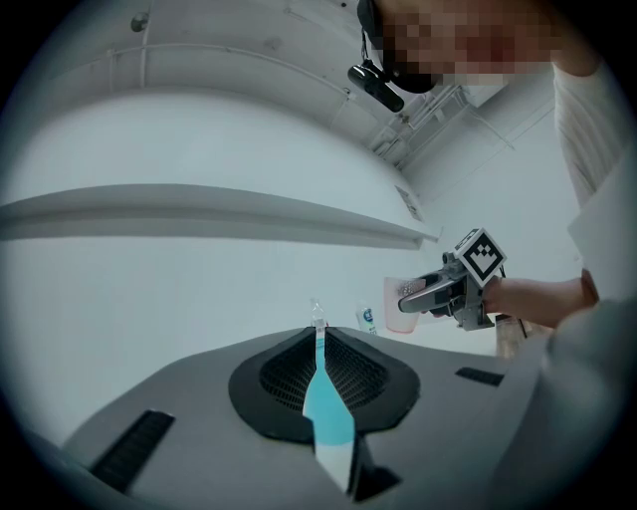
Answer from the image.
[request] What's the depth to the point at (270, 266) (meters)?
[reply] 0.708 metres
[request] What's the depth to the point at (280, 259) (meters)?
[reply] 0.751 metres
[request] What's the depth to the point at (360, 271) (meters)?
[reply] 1.011 metres
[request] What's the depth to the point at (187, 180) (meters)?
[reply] 0.481 metres
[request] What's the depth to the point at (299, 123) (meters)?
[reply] 1.287 metres
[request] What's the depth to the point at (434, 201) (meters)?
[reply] 2.026 metres
